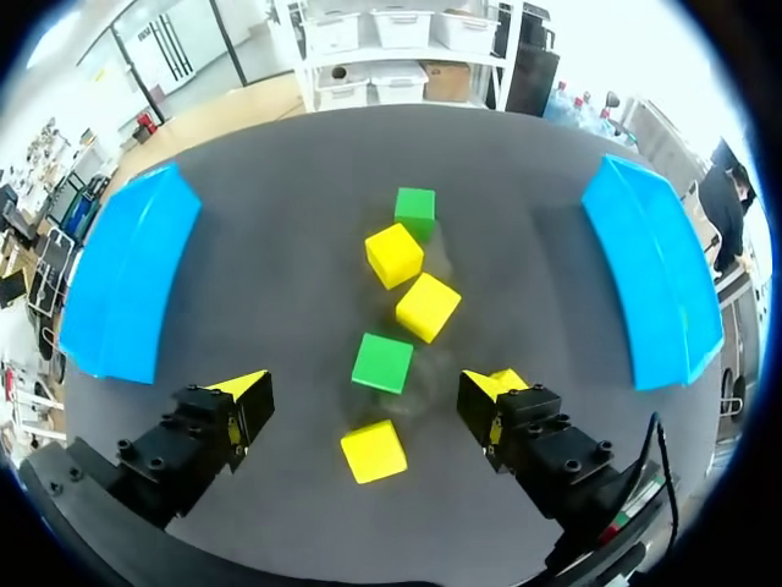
What is the direct line distance between the bench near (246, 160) and the green cube near (381, 362)?
=> I get 11.9 inches.
Determine the physical width of the green cube.
=> Close to 1.2 inches.
Let me know the depth of the green cube.
=> That's 5.4 inches.
Need depth of the bench from the camera.
=> The bench sits about 10.9 inches away.
